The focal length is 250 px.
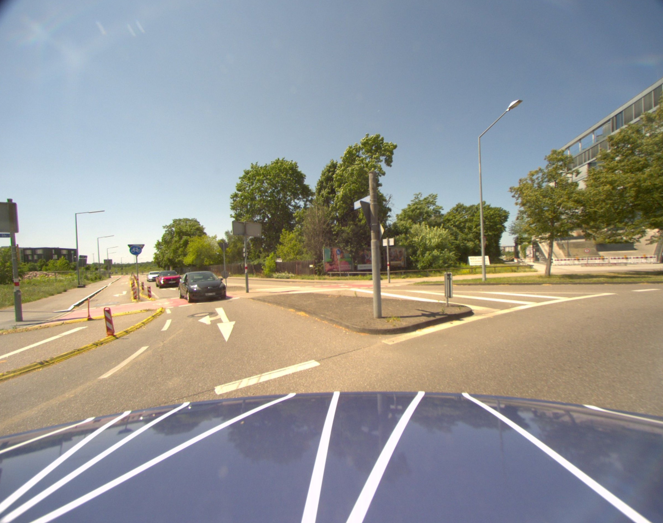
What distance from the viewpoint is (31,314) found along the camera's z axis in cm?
1141

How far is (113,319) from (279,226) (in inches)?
1802

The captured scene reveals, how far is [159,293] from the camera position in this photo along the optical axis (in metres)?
18.4

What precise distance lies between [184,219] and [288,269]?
52457mm

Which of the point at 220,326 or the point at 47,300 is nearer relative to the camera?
the point at 220,326

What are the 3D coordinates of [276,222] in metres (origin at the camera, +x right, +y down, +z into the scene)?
(-9.79, -6.60, 43.25)

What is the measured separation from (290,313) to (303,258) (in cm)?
2021

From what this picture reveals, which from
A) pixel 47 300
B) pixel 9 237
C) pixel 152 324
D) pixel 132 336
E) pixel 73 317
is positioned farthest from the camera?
pixel 47 300

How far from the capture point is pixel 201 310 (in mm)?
10200

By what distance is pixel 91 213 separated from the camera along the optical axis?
29.5 metres

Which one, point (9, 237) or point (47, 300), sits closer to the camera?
point (9, 237)

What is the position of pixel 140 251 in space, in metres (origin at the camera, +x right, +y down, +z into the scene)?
(-11.30, -0.57, 14.76)

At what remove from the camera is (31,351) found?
5.93 meters

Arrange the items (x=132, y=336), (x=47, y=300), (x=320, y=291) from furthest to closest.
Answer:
(x=47, y=300) → (x=320, y=291) → (x=132, y=336)

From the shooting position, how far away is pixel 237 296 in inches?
557

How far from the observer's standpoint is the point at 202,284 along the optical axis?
12.0 m

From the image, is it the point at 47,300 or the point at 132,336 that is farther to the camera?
the point at 47,300

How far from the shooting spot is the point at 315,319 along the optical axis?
23.3 feet

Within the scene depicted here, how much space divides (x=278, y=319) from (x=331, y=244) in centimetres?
2112

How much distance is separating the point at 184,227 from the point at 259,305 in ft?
189

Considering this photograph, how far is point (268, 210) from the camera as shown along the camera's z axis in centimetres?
4488

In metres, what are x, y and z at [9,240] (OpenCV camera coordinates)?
(-11.68, -0.74, 9.19)

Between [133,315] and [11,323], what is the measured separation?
4.72 m
